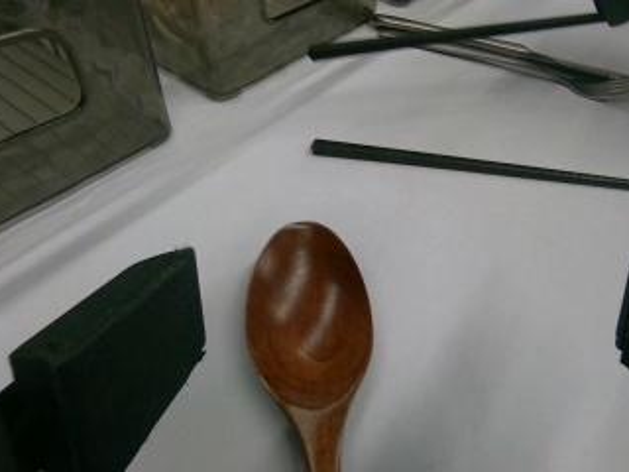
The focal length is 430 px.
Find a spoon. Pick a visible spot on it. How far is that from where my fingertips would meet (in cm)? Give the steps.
Where the fingertips would meet: at (410, 260), depth ≈ 11.2 cm
Spoon: at (311, 325), depth ≈ 14.5 cm
Ahead = object depth − fingertip depth = 14.5 − 11.2 = 3.3 cm
Right of the fingertips ≈ -3.0 cm
Down from the fingertips ≈ 2.4 cm
Distance = √(ahead² + right² + down²) = √(3.3² + (-3.0)² + 2.4²) = 5.1 cm
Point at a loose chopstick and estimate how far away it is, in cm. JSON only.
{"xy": [533, 174], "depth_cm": 21.8}
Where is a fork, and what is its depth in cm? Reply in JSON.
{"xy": [582, 85], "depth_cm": 27.7}
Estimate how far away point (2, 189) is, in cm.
15.4
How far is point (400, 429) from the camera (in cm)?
13.3
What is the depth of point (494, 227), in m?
0.195
